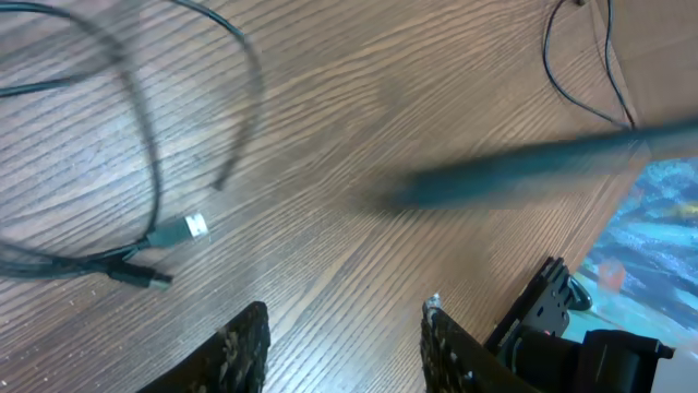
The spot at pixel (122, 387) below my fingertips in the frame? yes
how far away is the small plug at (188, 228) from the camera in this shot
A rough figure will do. 27 cm
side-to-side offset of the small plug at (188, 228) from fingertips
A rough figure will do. left by 13 cm
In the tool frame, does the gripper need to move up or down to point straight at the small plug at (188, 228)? down
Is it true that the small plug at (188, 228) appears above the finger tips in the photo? yes
